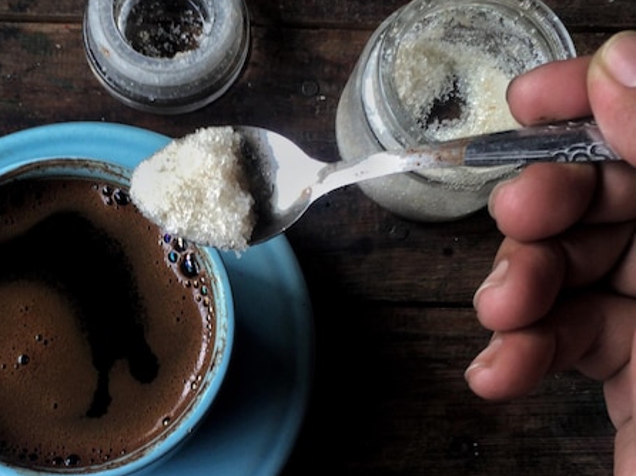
estimated depth of the coffee crema: 14 inches.
